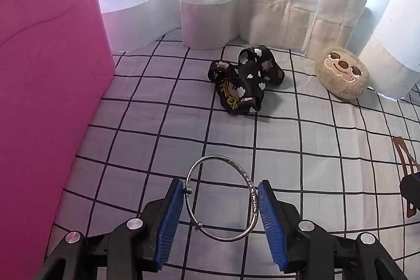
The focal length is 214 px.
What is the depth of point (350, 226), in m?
0.16
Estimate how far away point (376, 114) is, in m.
0.23
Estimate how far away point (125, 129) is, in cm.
20.9
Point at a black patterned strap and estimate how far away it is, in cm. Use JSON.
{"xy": [242, 81], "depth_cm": 20.7}
